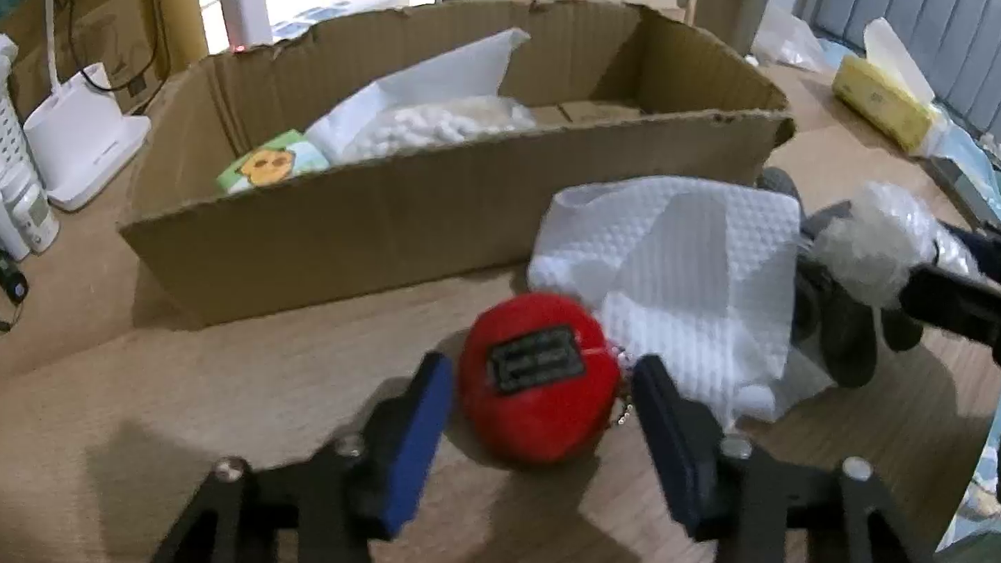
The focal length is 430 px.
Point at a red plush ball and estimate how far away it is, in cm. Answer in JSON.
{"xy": [536, 368], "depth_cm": 11.2}
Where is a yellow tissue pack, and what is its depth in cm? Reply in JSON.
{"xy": [860, 83], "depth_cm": 30.7}
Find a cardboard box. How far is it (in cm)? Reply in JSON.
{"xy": [455, 208], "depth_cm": 12.8}
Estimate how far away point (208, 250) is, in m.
0.10
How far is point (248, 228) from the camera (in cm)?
10.2
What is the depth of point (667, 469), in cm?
8.2
